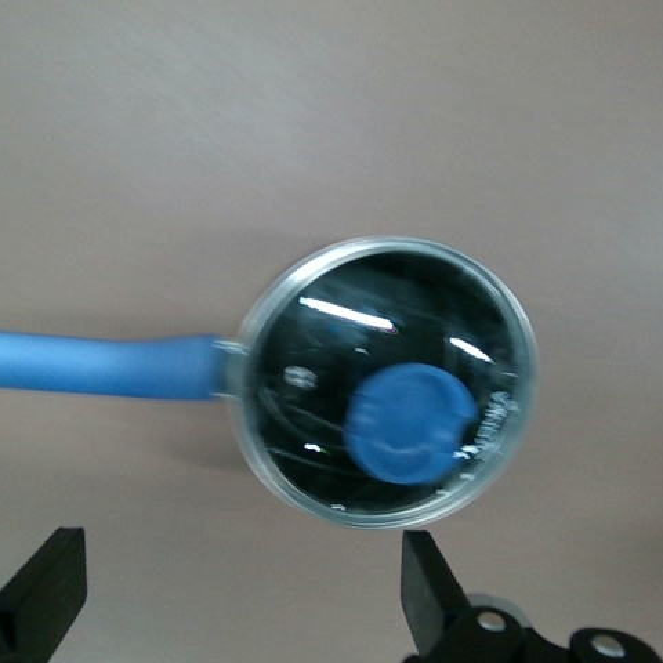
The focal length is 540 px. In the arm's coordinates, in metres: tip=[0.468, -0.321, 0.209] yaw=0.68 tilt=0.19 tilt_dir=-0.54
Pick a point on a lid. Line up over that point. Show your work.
Lid: at (383, 380)
Spot straight below the gripper: (244, 388)
Error right in the image ≈ 0.067 m
Error up in the image ≈ 0.015 m
Image right, in the arm's axes = (cos(yaw), sin(yaw)) = (cos(0.68), sin(0.68)) = (0.778, 0.629)
Image up, in the arm's axes = (-sin(yaw), cos(yaw)) = (-0.629, 0.778)
Move = error right · image right + error up · image up = 0.067 · (0.778, 0.629) + 0.015 · (-0.629, 0.778) = (0.043, 0.054) m
New position = tip + move = (0.468, -0.321) + (0.043, 0.054) = (0.511, -0.267) m
Distance to move = √(0.043² + 0.054²) = 0.069 m
Lined up before the move (within 0.02 m)? 0.069 ≥ 0.02, so no
